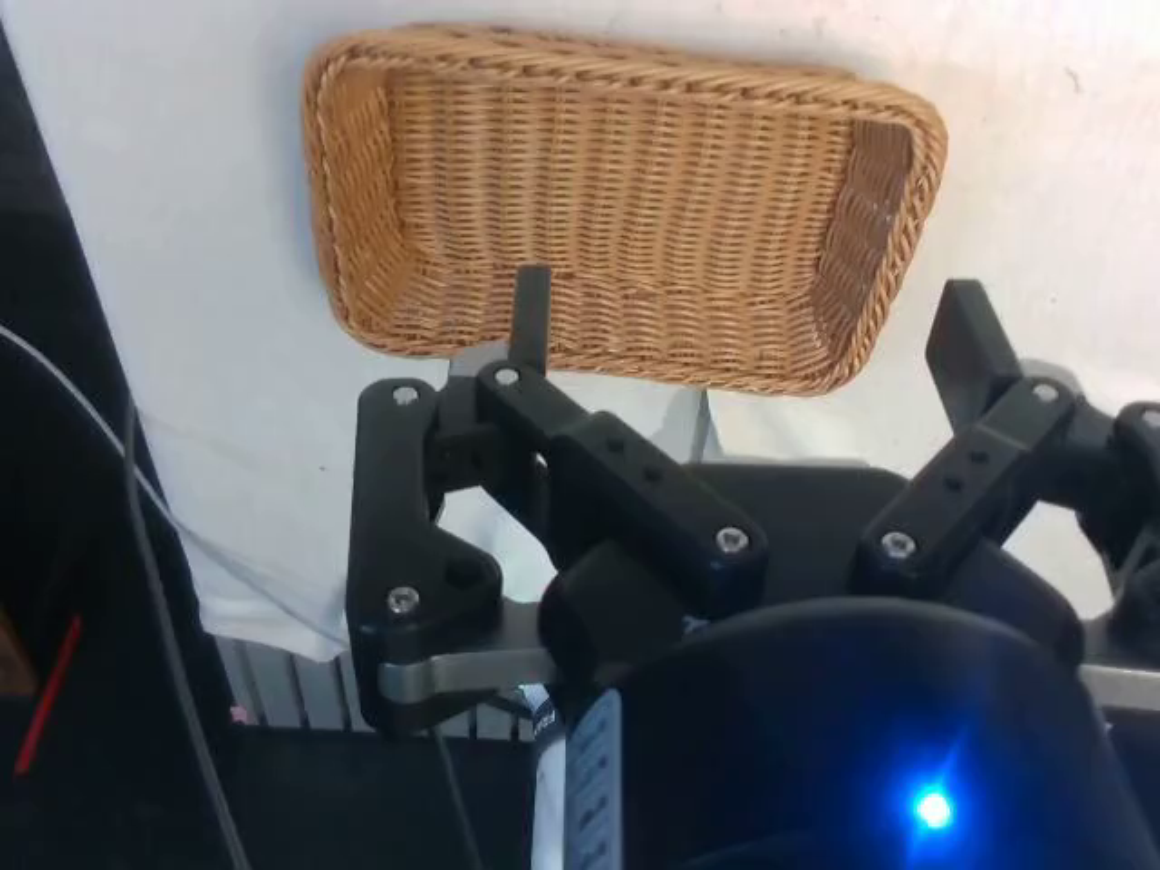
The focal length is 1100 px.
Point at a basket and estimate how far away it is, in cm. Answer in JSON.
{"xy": [722, 212], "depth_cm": 59.4}
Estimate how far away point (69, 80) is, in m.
0.567
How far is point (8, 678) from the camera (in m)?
1.778
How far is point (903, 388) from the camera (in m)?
0.700
